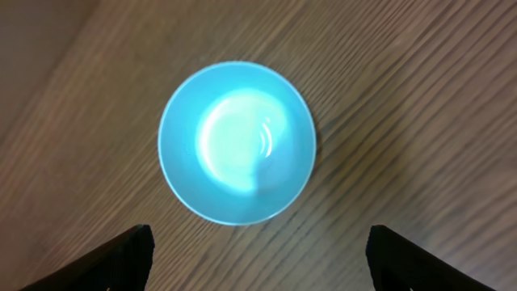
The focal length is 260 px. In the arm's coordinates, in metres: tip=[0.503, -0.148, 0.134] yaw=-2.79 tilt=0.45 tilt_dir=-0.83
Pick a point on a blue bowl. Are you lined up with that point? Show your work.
Blue bowl: pixel (237, 132)
Spot straight below the gripper: (283, 184)
Error right in the image: about -0.043 m
Error up in the image: about 0.043 m
Image right, in the arm's axes = (cos(yaw), sin(yaw)) = (cos(-2.79), sin(-2.79)) = (-0.939, -0.344)
Image up, in the arm's axes = (-sin(yaw), cos(yaw)) = (0.344, -0.939)
Move = error right * image right + error up * image up = -0.043 * (-0.939, -0.344) + 0.043 * (0.344, -0.939) = (0.055, -0.026) m
Goal = tip + move = (0.503, -0.148) + (0.055, -0.026) = (0.558, -0.174) m
Distance to move = sqrt(0.055^2 + (-0.026)^2) = 0.061 m
Lined up (within 0.02 m)? 0.061 >= 0.02, so no
